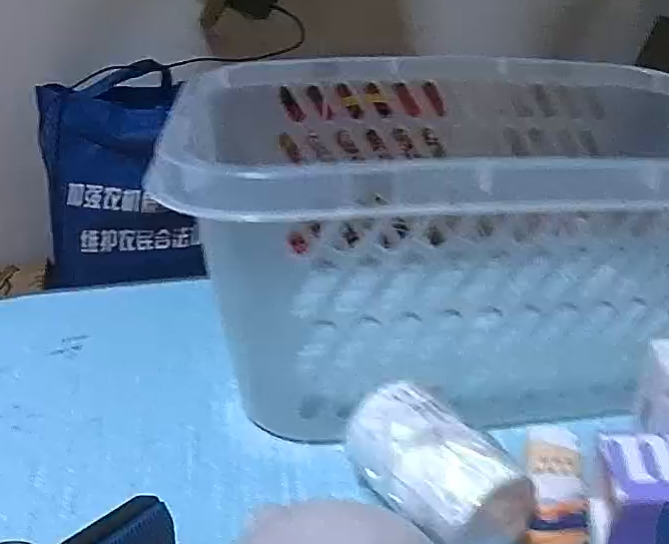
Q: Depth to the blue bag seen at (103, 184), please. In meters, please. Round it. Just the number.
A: 0.90
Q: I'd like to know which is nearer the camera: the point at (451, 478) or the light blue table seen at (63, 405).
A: point at (451, 478)
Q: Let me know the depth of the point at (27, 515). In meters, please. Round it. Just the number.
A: 0.26
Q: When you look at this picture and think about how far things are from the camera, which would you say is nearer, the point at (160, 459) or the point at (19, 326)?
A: point at (160, 459)
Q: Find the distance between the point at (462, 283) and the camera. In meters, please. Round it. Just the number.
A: 0.26
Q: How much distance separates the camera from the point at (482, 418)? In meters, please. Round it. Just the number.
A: 0.30
